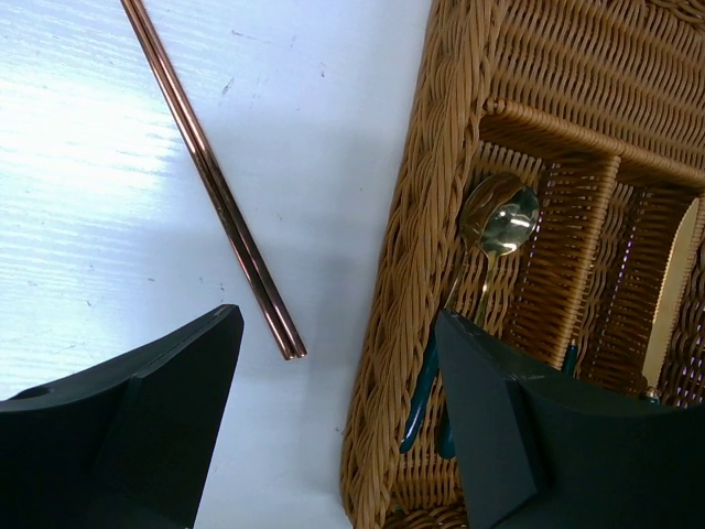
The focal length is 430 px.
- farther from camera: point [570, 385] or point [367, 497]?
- Point [367, 497].
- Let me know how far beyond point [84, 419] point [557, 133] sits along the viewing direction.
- 15 cm.
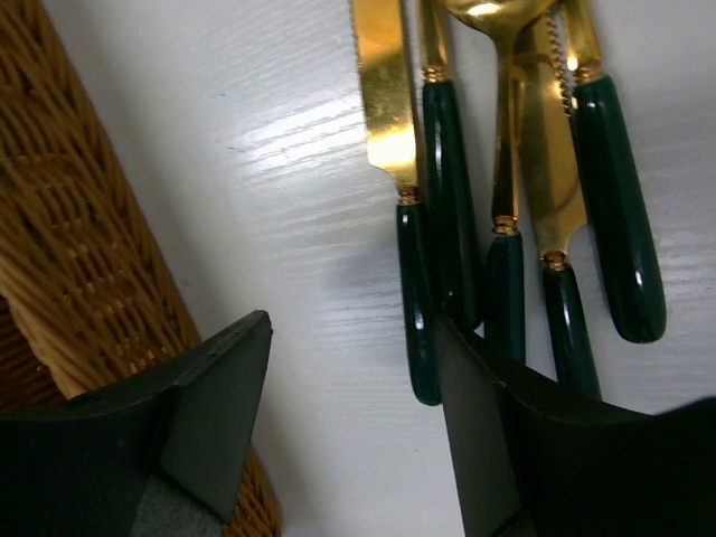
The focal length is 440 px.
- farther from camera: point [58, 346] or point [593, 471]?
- Point [58, 346].
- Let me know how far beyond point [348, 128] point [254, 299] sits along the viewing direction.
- 4 cm.
